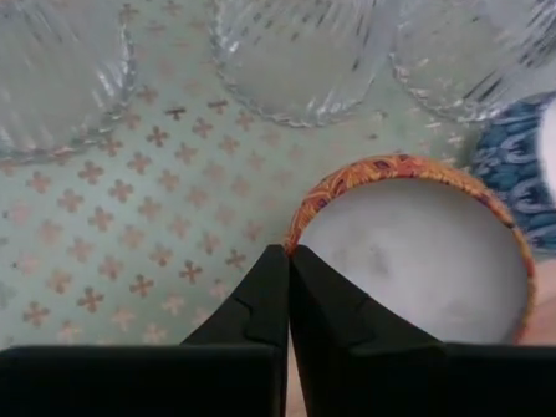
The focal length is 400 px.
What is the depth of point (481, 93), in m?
0.18
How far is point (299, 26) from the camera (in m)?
0.17
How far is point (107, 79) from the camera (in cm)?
14.2
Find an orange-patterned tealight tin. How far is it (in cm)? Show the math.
Position in the image: (417, 249)
Edges: (324, 181), (532, 302)
Size in pixels = sqrt((532 - 324)**2 + (302 - 181)**2) = 241 px
Real size ~ 6.9 cm
Distance = focal length * real size / size in pixels = 400 * 6.9 / 241 = 11.5 cm
